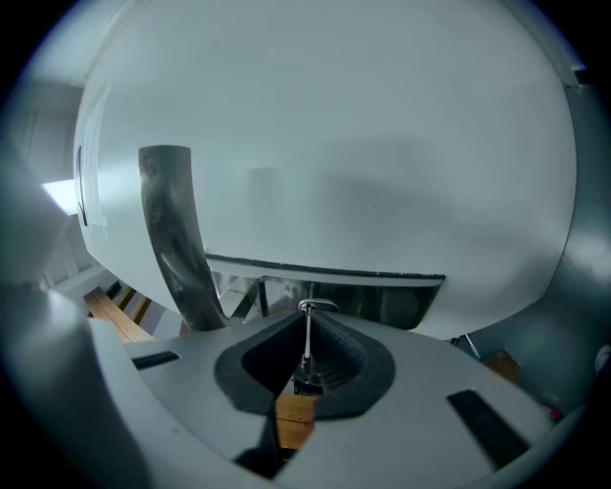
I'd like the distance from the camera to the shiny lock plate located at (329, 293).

Its depth is about 12.3 centimeters.

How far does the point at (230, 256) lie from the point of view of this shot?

About 12.7 centimeters.

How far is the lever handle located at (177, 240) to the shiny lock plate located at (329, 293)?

12.3 centimeters or so.

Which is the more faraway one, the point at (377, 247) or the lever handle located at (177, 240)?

The point at (377, 247) is the farther one.

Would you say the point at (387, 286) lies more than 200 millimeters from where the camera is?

Nope

